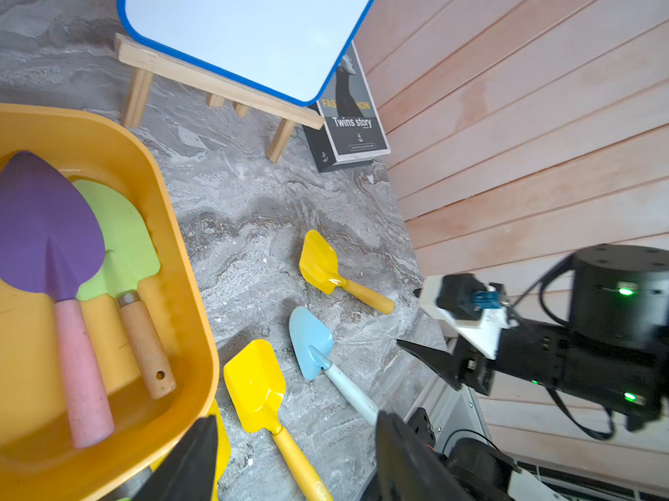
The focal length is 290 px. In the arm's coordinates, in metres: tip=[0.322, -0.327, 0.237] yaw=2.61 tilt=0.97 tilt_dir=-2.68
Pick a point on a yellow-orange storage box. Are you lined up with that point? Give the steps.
Yellow-orange storage box: pixel (177, 249)
Where the gripper would land if it went straight down: (154, 384)
Gap right in the picture ≈ -0.002 m
Gap up in the picture ≈ 0.101 m
Picture right, in the arm's axes = (cos(yaw), sin(yaw)) = (cos(2.61), sin(2.61)) = (-0.862, 0.507)
Picture up, in the arm's axes = (-sin(yaw), cos(yaw)) = (-0.507, -0.862)
Move = gap right · picture right + gap up · picture up = -0.002 · (-0.862, 0.507) + 0.101 · (-0.507, -0.862) = (-0.049, -0.088) m
New position = tip + move = (0.322, -0.327) + (-0.049, -0.088) = (0.273, -0.415) m
Length of the move = √((-0.049)² + (-0.088)²) = 0.101 m
Lined up (within 0.02 m)? 0.101 ≥ 0.02, so no
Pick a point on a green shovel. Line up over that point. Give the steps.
Green shovel: pixel (128, 249)
Where the gripper would land if it went straight down: (154, 384)
Gap right in the picture ≈ -0.032 m
Gap up in the picture ≈ 0.108 m
Picture right, in the arm's axes = (cos(yaw), sin(yaw)) = (cos(2.61), sin(2.61)) = (-0.862, 0.507)
Picture up, in the arm's axes = (-sin(yaw), cos(yaw)) = (-0.507, -0.862)
Move = gap right · picture right + gap up · picture up = -0.032 · (-0.862, 0.507) + 0.108 · (-0.507, -0.862) = (-0.027, -0.109) m
New position = tip + move = (0.322, -0.327) + (-0.027, -0.109) = (0.295, -0.436) m
Length of the move = √((-0.027)² + (-0.109)²) = 0.112 m
Lined up already (within 0.02 m)? 0.112 ≥ 0.02, so no
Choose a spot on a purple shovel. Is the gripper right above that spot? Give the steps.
Purple shovel: pixel (44, 226)
Where the gripper would land if it went straight down: (154, 384)
Gap right in the picture ≈ -0.091 m
Gap up in the picture ≈ 0.112 m
Picture right, in the arm's axes = (cos(yaw), sin(yaw)) = (cos(2.61), sin(2.61)) = (-0.862, 0.507)
Picture up, in the arm's axes = (-sin(yaw), cos(yaw)) = (-0.507, -0.862)
Move = gap right · picture right + gap up · picture up = -0.091 · (-0.862, 0.507) + 0.112 · (-0.507, -0.862) = (0.022, -0.143) m
New position = tip + move = (0.322, -0.327) + (0.022, -0.143) = (0.344, -0.470) m
Length of the move = √(0.022² + (-0.143)²) = 0.145 m
Lined up (within 0.02 m)? 0.145 ≥ 0.02, so no
